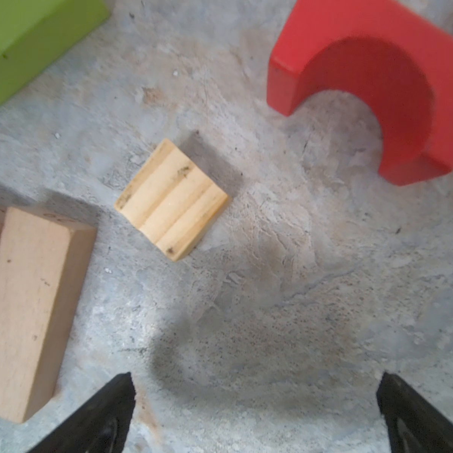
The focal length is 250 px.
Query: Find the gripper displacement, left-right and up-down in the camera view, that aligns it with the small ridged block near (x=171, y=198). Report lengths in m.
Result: Left by 0.028 metres, up by 0.061 metres.
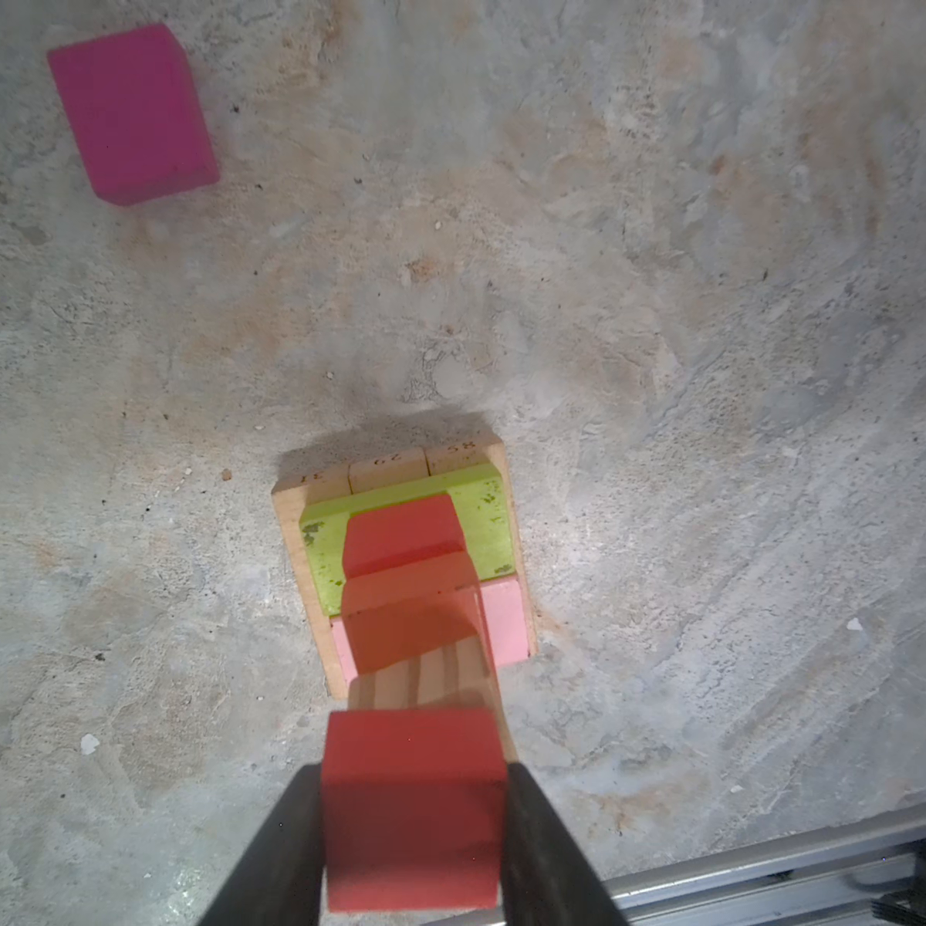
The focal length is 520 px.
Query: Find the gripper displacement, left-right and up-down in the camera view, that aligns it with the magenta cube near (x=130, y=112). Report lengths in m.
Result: Left by 0.068 metres, up by 0.110 metres.
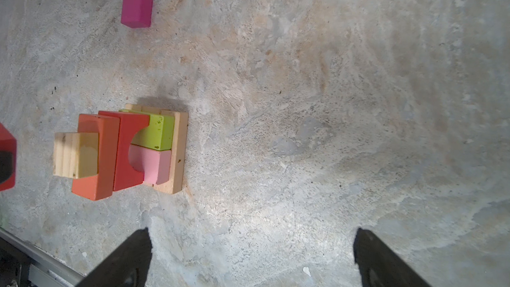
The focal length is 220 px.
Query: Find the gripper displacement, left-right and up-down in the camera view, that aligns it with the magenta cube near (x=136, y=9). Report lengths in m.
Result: Left by 0.121 metres, up by 0.072 metres.
